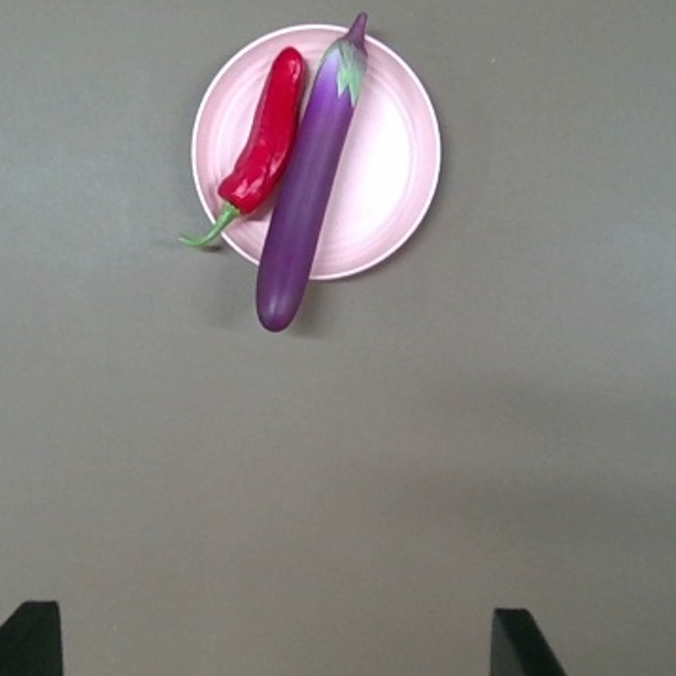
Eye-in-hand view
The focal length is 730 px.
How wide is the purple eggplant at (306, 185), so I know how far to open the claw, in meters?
about 0.036 meters
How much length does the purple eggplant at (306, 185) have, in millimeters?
about 239 millimeters
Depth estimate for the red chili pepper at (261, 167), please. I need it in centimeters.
about 56.4 centimeters
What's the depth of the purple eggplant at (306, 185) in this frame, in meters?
about 0.552 meters
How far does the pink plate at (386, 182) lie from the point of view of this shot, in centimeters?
about 59.8 centimeters
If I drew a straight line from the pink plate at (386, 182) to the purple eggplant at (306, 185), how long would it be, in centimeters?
about 8.0 centimeters
